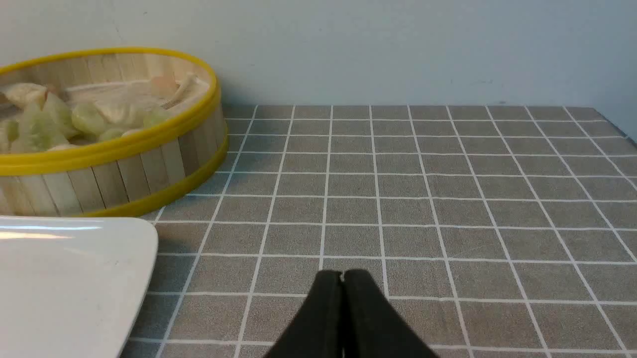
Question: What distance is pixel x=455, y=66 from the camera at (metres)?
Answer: 0.546 metres

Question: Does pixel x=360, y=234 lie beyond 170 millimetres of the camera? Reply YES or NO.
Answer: YES

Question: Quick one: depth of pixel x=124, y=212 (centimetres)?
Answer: 38.2 centimetres

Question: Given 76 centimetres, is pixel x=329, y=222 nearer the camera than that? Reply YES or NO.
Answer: YES

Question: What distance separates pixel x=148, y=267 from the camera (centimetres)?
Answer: 30.7 centimetres

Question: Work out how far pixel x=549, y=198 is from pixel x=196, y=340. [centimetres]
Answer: 32.2 centimetres

